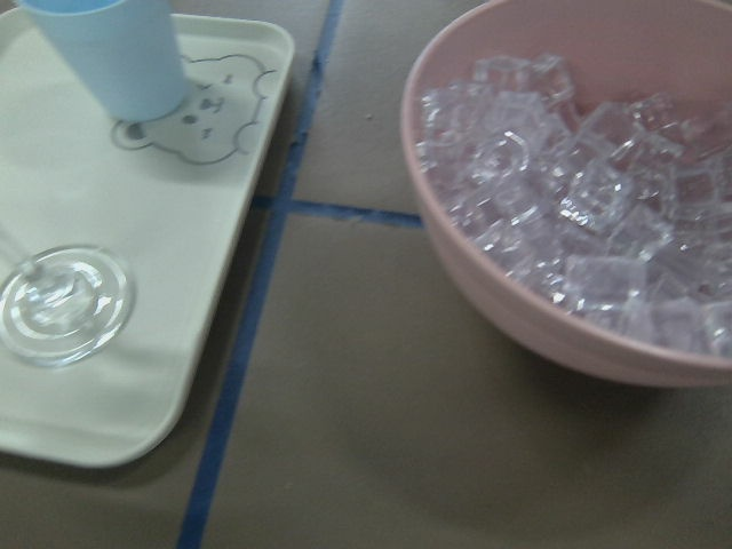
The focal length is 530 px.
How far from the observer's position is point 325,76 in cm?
36.7

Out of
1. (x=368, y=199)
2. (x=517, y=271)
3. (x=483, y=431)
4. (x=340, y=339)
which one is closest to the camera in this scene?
(x=517, y=271)

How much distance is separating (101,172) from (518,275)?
0.25 meters

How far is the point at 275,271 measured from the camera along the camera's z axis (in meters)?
0.29

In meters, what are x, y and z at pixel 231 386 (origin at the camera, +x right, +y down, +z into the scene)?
(-0.065, 0.052, 0.256)

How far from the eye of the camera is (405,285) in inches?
11.18

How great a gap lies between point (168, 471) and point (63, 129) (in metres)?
0.23

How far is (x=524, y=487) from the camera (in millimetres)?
233

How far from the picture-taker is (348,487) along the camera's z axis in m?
0.23

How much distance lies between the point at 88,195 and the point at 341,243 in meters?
0.15

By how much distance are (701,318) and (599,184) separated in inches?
2.80

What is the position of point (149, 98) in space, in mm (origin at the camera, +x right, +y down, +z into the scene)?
(-134, -110, 328)

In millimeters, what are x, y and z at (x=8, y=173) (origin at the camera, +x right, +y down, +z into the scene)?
(-217, -63, 321)

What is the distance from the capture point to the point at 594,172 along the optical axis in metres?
0.24

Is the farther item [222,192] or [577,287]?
[222,192]

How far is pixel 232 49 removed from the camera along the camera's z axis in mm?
378

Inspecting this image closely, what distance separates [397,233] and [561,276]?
10.2 cm

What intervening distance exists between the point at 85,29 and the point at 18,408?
194mm

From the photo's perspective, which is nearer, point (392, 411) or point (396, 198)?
point (392, 411)

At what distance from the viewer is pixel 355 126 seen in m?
0.34

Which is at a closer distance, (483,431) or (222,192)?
(483,431)

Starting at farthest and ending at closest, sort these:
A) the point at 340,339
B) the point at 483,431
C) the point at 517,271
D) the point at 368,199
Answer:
the point at 368,199 > the point at 340,339 > the point at 483,431 > the point at 517,271

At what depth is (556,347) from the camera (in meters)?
0.20
